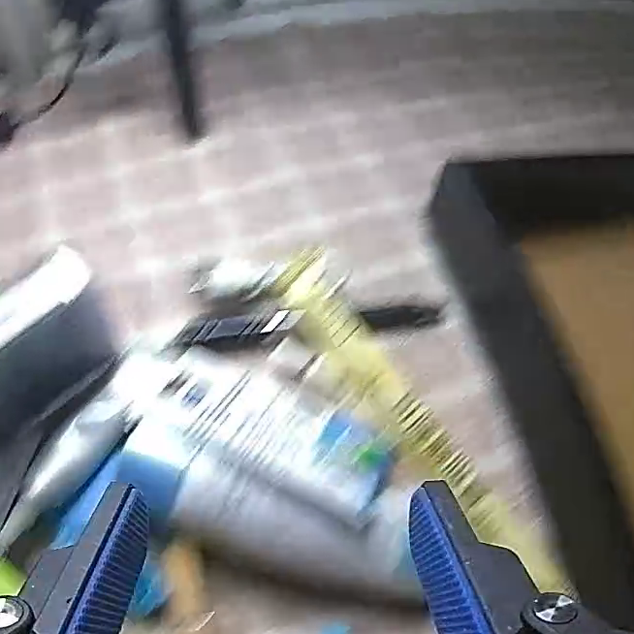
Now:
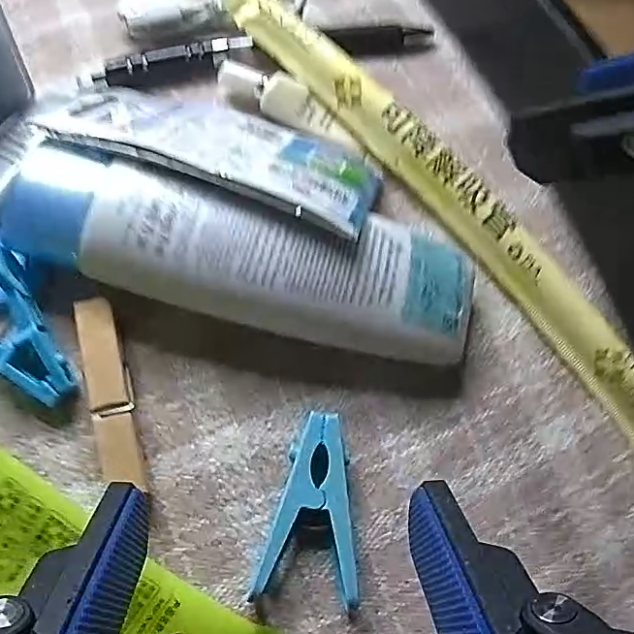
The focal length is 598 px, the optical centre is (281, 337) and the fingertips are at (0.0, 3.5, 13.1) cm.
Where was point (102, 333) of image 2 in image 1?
[189, 566]
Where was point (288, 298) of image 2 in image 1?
[320, 549]
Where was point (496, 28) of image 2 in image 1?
[497, 297]
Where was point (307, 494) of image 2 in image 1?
out of view
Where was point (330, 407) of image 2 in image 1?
[343, 620]
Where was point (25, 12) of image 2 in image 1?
[102, 249]
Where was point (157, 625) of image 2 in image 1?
out of view
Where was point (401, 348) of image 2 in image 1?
[393, 593]
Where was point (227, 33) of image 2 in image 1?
[279, 305]
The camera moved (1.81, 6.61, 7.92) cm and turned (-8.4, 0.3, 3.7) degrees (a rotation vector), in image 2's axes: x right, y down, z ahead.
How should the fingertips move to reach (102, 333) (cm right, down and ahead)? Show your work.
In image 1: (189, 566)
Lens distortion: too large to triangulate
Depth ≈ 17.9 cm
Right of the camera = (x − centre x) × depth / focal length = (102 − 281) × 17.9 / 598 = -5.4 cm
Down from the camera = (y − centre y) × depth / focal length = (333 − 337) × 17.9 / 598 = -0.1 cm
Offset = (right, down, depth) − fingertips = (-5.4, -0.1, 17.9) − (0.0, 3.5, 13.1) = (-5.4, -3.6, 4.8) cm
Between the fingers? no
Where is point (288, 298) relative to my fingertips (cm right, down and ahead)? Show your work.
In image 1: (320, 549)
Lens distortion: too large to triangulate
Depth ≈ 17.4 cm
Right of the camera = (x − centre x) × depth / focal length = (288 − 281) × 17.4 / 598 = 0.2 cm
Down from the camera = (y − centre y) × depth / focal length = (298 − 337) × 17.4 / 598 = -1.1 cm
Offset = (right, down, depth) − fingertips = (0.2, -1.1, 17.4) − (0.0, 3.5, 13.1) = (0.2, -4.6, 4.3) cm
Between the fingers? no
